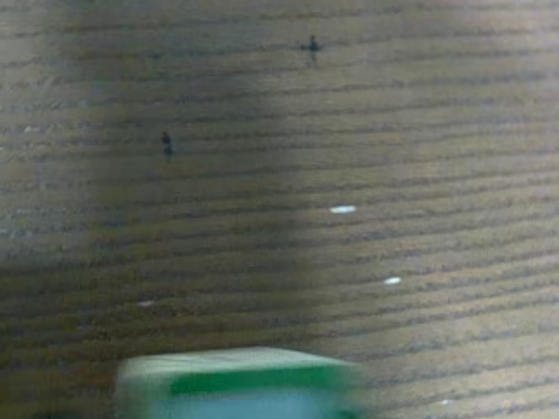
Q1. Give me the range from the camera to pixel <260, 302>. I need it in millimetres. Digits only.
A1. 110

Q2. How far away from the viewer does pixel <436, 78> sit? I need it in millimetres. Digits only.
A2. 130

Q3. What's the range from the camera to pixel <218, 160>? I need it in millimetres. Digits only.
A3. 113

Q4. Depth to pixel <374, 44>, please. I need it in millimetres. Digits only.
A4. 128

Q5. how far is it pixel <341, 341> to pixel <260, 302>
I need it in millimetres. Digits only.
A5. 18

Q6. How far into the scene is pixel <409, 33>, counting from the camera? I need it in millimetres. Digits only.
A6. 131

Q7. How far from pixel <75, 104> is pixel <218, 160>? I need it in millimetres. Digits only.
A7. 30

